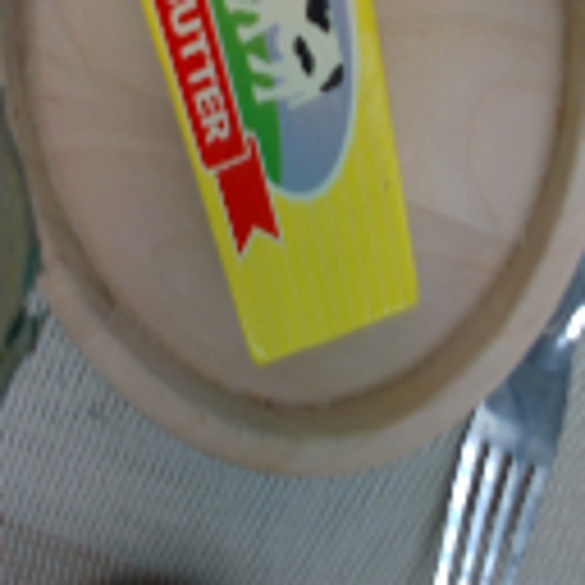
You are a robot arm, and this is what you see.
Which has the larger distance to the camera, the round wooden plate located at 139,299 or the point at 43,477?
The point at 43,477.
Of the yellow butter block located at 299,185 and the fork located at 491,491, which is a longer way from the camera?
The fork.
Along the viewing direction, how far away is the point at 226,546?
About 15.7 cm.
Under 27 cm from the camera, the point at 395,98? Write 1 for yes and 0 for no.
1
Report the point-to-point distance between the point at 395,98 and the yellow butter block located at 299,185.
About 3.0 cm.
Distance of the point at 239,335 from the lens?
About 12.7 cm.
